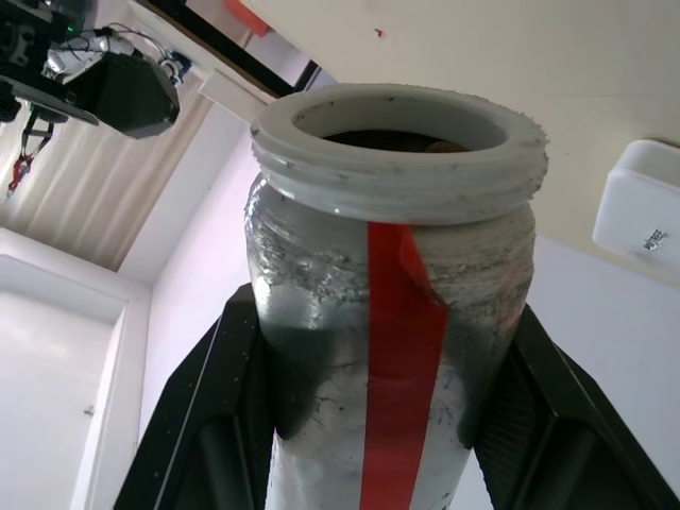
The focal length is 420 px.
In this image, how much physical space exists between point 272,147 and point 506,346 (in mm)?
46

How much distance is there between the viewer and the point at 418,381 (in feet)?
0.201

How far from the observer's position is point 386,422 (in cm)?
6.6

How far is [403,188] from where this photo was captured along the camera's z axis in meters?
0.052

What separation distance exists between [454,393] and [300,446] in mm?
30

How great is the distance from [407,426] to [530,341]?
0.024m

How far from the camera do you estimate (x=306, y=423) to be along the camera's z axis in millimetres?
70

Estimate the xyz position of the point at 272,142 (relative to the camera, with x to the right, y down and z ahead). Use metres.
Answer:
(-0.009, -0.015, 0.057)

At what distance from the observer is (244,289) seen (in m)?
0.077

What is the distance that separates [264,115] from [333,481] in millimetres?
64

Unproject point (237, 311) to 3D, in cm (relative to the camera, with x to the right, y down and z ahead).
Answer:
(-1.8, 1.0, 7.2)

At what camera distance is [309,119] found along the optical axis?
0.065 metres

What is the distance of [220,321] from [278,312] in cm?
1.4

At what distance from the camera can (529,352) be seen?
6.6 cm

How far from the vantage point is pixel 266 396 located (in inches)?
2.77

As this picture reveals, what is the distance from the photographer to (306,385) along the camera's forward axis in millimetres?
66

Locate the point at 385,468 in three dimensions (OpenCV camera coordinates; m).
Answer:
(0.008, 0.036, 0.072)
